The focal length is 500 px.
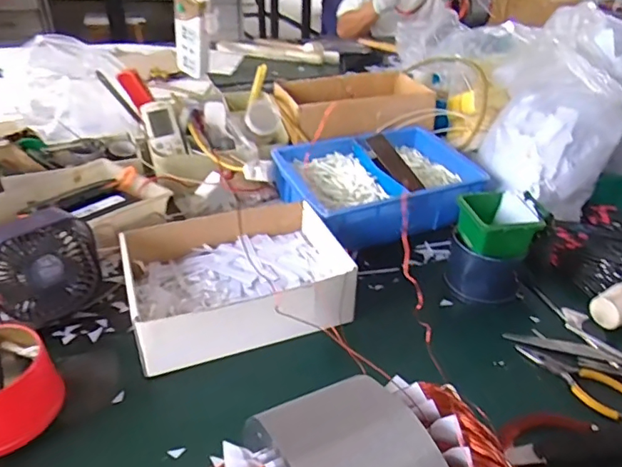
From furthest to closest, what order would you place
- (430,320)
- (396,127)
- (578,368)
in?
(396,127) → (430,320) → (578,368)

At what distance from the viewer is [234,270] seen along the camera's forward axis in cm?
62.9

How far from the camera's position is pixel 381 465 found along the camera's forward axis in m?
0.239

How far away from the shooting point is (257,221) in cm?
69.2

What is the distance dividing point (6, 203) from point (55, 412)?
383 mm

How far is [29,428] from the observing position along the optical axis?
1.535ft

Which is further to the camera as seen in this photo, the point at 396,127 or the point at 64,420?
the point at 396,127

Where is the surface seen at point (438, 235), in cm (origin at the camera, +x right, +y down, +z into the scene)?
(19.9, 0.3, 77.1)

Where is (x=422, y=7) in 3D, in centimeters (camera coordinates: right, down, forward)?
(48.7, -98.3, 215.5)

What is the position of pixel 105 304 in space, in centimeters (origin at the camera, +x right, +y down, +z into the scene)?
(-24.8, 8.6, 63.4)

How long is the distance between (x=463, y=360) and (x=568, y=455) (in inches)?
5.78

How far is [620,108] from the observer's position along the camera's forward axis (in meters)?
0.704

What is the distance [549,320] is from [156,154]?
2.142 feet

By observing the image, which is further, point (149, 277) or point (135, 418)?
point (149, 277)

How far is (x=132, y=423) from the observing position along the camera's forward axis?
0.493 m

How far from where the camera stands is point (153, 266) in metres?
0.655

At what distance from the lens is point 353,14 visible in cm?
207.7

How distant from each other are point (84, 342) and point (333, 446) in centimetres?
43.5

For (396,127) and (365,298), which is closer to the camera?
(365,298)

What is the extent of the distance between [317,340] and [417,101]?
1.849 feet

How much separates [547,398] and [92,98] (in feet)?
3.109

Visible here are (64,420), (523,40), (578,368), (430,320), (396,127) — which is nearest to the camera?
(64,420)

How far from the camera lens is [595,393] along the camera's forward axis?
0.517m
